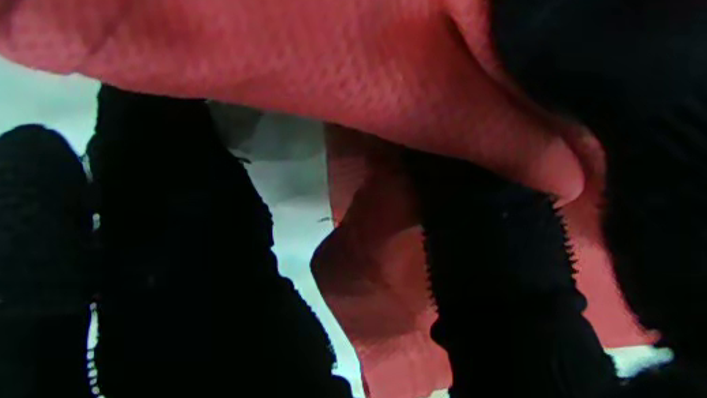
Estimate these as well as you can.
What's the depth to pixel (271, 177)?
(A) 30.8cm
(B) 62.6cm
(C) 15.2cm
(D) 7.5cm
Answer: (C) 15.2cm
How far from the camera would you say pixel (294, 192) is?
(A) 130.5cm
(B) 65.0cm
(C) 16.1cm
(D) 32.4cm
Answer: (C) 16.1cm
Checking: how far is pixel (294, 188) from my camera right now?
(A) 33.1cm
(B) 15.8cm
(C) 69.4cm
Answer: (B) 15.8cm
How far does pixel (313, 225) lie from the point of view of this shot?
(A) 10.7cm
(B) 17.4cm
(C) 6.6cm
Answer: (B) 17.4cm
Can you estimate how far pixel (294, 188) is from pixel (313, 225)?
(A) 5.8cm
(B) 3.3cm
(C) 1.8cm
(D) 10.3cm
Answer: (C) 1.8cm
